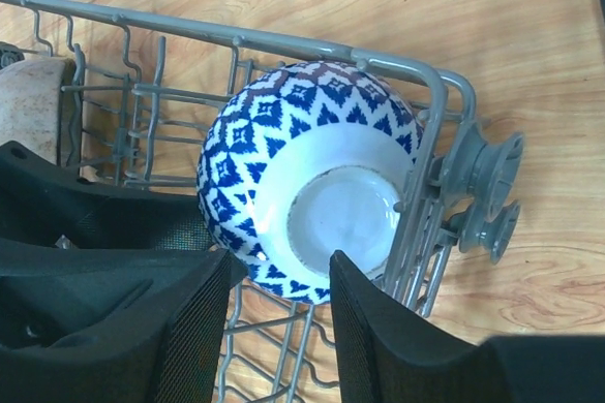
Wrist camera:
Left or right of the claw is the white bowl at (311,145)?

right

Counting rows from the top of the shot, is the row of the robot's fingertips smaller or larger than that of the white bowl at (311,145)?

larger

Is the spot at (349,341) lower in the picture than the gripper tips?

yes

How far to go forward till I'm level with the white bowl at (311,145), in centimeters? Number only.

4.0

